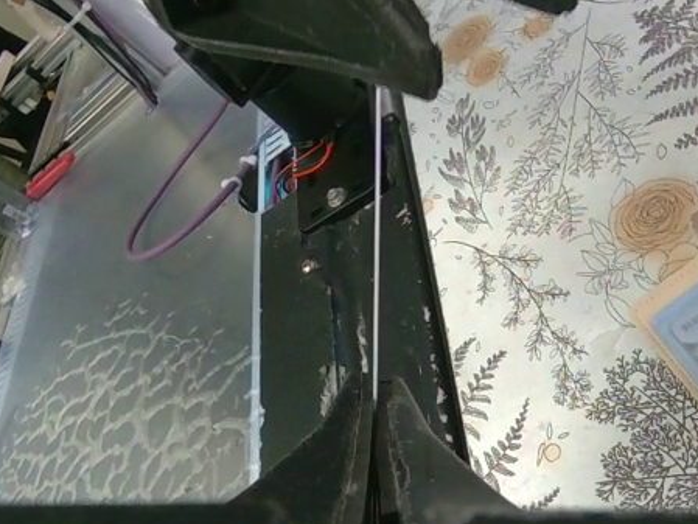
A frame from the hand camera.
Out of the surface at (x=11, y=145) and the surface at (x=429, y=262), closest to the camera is the surface at (x=429, y=262).
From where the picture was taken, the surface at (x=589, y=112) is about 0.356 metres away.
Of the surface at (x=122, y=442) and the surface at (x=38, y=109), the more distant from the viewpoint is the surface at (x=38, y=109).
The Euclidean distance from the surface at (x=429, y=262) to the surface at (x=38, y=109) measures 1.119 metres.
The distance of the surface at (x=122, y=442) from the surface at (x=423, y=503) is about 0.453 metres.
